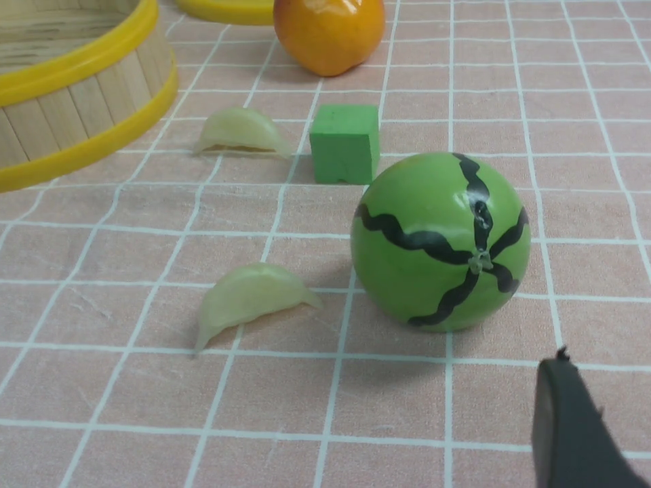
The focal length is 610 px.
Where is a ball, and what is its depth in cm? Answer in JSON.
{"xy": [441, 226], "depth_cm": 22.8}
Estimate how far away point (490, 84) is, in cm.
44.5
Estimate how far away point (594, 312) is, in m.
0.283
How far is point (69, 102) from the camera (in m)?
0.365
